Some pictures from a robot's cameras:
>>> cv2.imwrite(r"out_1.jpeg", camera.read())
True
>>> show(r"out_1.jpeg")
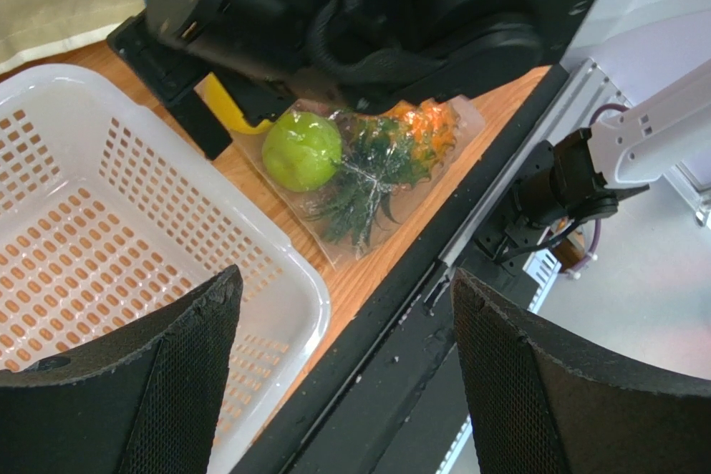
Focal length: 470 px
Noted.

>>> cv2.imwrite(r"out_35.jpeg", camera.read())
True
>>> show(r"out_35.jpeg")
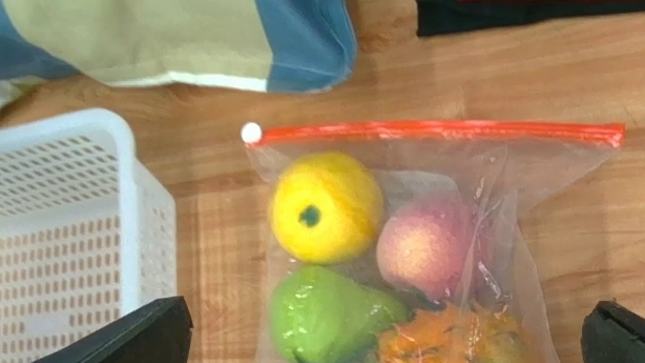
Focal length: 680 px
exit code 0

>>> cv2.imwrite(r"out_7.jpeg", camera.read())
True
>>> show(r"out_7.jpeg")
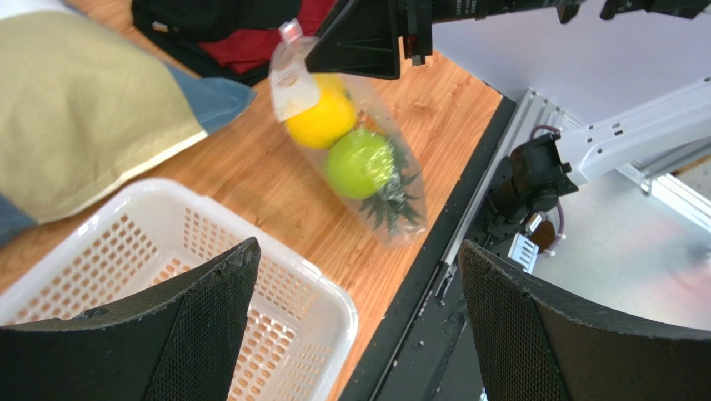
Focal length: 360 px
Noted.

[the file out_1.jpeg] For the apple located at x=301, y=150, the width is 69 mm.
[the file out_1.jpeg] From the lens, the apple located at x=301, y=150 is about 406 mm away.
